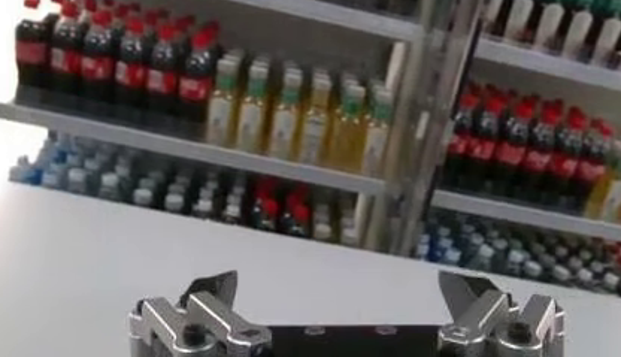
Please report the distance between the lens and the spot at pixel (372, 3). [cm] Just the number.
110.0
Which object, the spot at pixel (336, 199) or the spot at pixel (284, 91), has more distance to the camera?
spot at pixel (336, 199)
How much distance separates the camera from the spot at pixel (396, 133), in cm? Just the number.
113.3
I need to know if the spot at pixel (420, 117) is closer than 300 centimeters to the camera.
yes
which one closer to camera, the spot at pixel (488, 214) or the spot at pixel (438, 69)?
spot at pixel (438, 69)
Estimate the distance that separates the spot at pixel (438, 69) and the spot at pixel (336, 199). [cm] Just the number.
51.4
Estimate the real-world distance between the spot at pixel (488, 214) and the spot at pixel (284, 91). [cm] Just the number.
57.3
